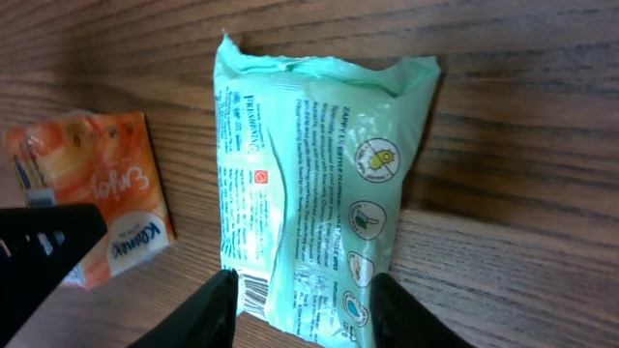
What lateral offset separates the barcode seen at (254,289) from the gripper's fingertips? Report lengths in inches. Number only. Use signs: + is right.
-0.9

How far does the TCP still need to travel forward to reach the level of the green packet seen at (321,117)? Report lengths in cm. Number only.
1.9

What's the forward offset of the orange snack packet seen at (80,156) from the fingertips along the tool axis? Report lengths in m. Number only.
0.053

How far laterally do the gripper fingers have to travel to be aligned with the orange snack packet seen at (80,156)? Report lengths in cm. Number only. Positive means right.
-9.8

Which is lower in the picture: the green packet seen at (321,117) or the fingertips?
the fingertips

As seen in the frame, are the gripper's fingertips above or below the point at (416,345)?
above

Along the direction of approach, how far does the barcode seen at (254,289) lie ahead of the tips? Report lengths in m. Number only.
0.032

